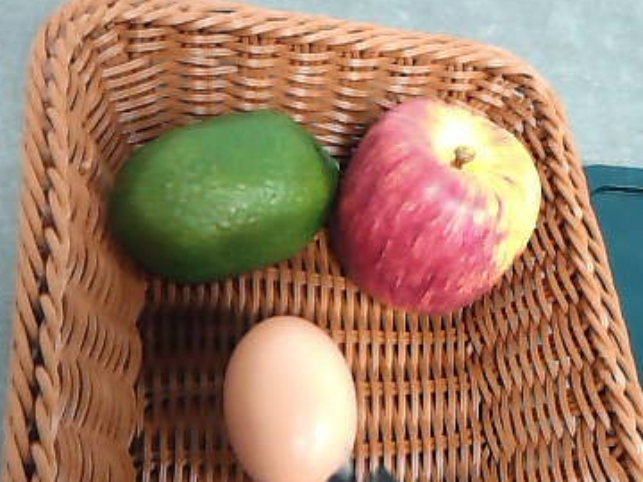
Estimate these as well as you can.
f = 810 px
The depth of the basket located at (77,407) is twenty-three centimetres.
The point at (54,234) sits twenty-four centimetres from the camera.
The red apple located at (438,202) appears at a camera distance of twenty-seven centimetres.
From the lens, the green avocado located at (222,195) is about twenty-seven centimetres away.
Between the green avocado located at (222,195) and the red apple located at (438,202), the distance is seven centimetres.
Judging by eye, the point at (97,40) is twenty-nine centimetres from the camera.
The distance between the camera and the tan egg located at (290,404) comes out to twenty-five centimetres.
